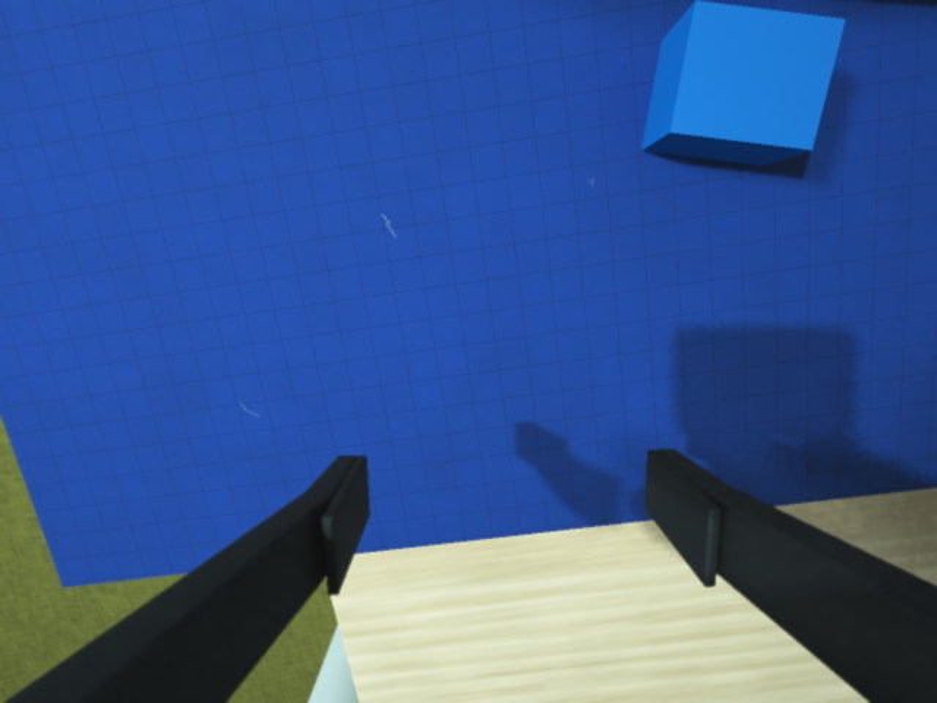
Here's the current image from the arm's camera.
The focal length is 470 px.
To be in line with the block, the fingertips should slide 9.2 cm right.
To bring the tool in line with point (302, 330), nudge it left.
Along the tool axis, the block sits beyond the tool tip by 7.4 cm.
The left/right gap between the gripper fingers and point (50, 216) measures 20.5 cm left.
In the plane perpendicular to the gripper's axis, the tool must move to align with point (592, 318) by 5.1 cm right and 3.1 cm up.
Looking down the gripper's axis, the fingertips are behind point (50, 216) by 11.7 cm.
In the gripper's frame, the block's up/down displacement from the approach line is 12.1 cm up.
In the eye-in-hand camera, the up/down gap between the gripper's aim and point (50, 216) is 7.9 cm up.
